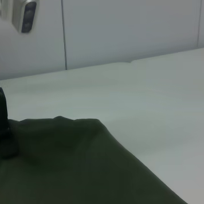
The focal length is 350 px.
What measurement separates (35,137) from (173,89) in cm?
31.4

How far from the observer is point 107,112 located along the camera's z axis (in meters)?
0.586

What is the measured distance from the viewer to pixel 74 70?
828mm

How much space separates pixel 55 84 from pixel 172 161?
1.228ft

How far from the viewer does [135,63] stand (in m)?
0.873

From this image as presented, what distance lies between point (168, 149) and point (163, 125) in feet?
0.245

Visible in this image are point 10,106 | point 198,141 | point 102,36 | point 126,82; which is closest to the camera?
point 198,141

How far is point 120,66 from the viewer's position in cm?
85.1

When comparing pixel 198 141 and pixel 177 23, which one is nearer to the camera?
pixel 198 141

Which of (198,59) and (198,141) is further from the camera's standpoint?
(198,59)

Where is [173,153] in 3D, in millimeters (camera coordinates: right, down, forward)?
(91, 66, 453)

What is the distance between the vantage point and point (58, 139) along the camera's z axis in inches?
18.74

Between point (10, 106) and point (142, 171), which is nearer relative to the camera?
point (142, 171)

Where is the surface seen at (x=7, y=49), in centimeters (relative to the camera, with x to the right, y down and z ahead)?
(-21.8, -12.1, 78.9)

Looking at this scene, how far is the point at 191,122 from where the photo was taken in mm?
539

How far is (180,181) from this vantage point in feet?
1.295

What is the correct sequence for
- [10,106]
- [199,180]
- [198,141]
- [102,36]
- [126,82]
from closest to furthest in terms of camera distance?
1. [199,180]
2. [198,141]
3. [10,106]
4. [126,82]
5. [102,36]

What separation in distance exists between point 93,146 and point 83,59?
44.5 cm

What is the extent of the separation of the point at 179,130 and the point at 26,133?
0.221 metres

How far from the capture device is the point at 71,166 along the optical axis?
0.420 metres

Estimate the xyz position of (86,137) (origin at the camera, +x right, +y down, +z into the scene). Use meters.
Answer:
(-0.021, 0.050, 0.480)

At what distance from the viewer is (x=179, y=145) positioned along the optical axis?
47.1 cm

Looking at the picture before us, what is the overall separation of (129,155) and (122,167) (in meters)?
0.030
